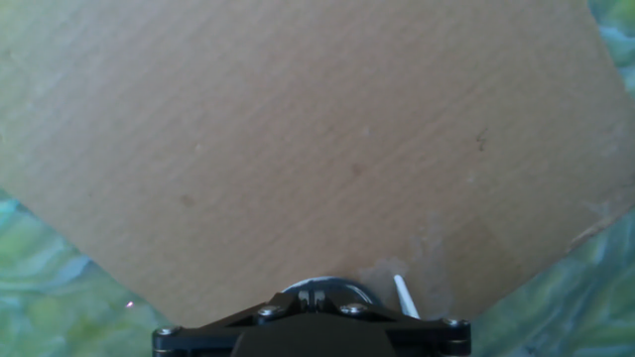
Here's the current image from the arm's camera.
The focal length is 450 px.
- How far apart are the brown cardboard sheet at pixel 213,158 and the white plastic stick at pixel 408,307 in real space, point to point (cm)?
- Going straight from the brown cardboard sheet at pixel 213,158 to the white plastic stick at pixel 408,307 covers 13.4 centimetres.
